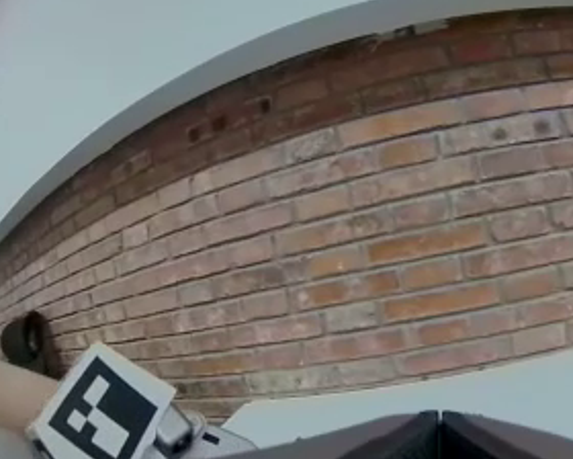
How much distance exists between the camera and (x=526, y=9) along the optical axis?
1.384 feet

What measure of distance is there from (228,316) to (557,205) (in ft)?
2.46

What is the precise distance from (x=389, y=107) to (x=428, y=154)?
12.1 centimetres

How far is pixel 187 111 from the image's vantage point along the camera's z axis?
2.616 ft

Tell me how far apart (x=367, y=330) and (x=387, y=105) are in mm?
448

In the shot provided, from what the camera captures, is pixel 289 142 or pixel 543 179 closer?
pixel 543 179

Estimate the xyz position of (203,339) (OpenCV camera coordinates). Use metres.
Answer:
(-0.218, 0.263, 0.804)

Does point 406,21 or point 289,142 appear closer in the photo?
point 406,21

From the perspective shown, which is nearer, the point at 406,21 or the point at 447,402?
the point at 447,402

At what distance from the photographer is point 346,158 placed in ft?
1.98

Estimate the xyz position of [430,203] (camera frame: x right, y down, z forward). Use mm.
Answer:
(256, -52, 525)

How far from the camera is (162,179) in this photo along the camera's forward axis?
842 millimetres

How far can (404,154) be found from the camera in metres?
0.55

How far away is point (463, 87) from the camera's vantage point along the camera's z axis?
0.49 meters

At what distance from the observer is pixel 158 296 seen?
872 mm

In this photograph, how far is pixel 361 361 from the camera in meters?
0.60

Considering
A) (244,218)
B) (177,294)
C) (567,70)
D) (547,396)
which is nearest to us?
(547,396)

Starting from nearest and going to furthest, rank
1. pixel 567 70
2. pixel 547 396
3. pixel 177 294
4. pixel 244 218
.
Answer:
pixel 547 396 < pixel 567 70 < pixel 244 218 < pixel 177 294

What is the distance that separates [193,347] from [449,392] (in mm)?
638

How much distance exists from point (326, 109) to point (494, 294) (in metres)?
0.49

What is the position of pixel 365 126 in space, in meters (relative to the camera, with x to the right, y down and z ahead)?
(0.140, -0.202, 0.584)

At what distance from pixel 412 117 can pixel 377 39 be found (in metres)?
0.18

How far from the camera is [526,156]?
43.6cm
